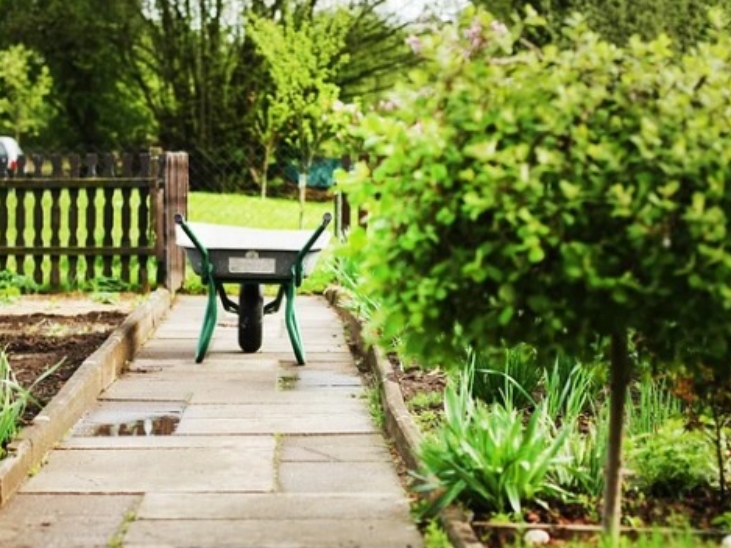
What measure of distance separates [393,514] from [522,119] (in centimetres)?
163

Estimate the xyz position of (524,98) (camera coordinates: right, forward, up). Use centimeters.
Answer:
(45, 376, 50)

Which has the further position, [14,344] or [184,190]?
[184,190]

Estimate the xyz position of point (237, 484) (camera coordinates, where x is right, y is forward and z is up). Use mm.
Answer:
(-500, 5050, -824)

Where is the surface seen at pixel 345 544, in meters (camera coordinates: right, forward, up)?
(-0.07, 4.25, -0.88)

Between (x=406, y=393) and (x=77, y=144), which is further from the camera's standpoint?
(x=77, y=144)

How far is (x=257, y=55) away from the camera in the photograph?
30214 millimetres

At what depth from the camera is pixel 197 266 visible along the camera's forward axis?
322 inches

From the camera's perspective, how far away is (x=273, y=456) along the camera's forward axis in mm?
5560

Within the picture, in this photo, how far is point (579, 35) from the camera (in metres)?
3.84

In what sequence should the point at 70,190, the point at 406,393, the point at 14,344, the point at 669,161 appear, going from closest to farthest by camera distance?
the point at 669,161 → the point at 406,393 → the point at 14,344 → the point at 70,190

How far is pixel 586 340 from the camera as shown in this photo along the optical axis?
391 centimetres

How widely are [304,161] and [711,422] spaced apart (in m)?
15.3

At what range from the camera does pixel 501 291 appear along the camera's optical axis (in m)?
3.65

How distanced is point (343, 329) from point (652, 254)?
646 centimetres

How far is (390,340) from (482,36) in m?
1.03

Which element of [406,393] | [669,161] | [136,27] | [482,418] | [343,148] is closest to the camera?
[669,161]

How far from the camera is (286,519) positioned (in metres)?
4.56

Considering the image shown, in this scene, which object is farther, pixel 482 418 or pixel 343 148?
pixel 343 148

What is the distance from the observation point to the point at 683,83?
3.72 metres

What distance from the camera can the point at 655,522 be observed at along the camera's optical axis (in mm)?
4425

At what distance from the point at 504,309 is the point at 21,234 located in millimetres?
9158

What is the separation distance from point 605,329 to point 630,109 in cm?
65
